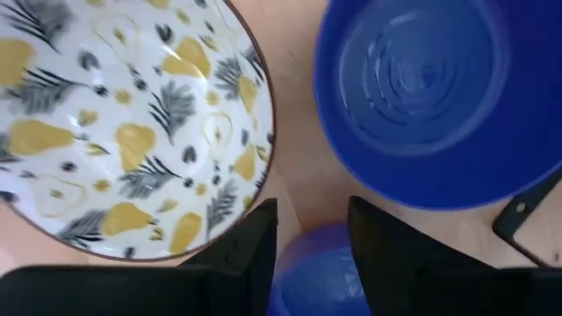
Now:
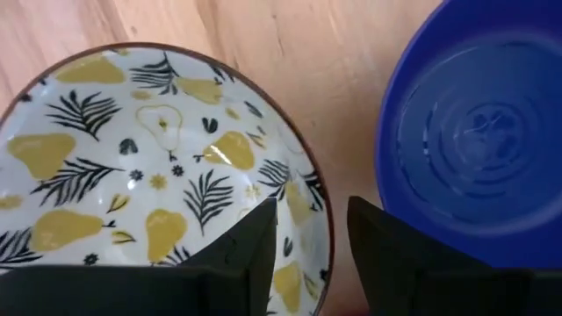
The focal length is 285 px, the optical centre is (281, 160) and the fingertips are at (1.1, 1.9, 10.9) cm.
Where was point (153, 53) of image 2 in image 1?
out of view
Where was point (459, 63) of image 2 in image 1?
out of view
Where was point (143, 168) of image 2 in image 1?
[107, 84]
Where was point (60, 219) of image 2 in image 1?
[33, 128]
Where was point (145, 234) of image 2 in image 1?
[117, 147]
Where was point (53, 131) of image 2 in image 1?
[10, 35]
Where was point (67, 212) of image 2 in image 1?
[39, 123]
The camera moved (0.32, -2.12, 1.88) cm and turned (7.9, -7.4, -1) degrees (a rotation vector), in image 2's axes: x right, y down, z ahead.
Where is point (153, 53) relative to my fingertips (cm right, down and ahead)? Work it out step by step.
In image 1: out of view, so can't triangulate
Depth ≈ 9.2 cm
Right of the camera = (x - centre x) · depth / focal length = (153 - 281) · 9.2 / 285 = -4.1 cm
Down from the camera = (y - centre y) · depth / focal length = (53 - 160) · 9.2 / 285 = -3.5 cm
From the fingertips = (right, down, depth) - fingertips = (-4.1, -3.5, 9.2) - (1.1, 1.9, 10.9) = (-5.2, -5.4, -1.7) cm
Would closing now pinch that exact spot? no
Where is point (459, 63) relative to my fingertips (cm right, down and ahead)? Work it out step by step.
In image 1: out of view, so can't triangulate
Depth ≈ 10.9 cm
Right of the camera = (x - centre x) · depth / focal length = (459 - 281) · 10.9 / 285 = 6.8 cm
Down from the camera = (y - centre y) · depth / focal length = (63 - 160) · 10.9 / 285 = -3.7 cm
From the fingertips = (right, down, depth) - fingertips = (6.8, -3.7, 10.9) - (1.1, 1.9, 10.9) = (5.7, -5.6, 0.0) cm
Would closing now pinch that exact spot? no
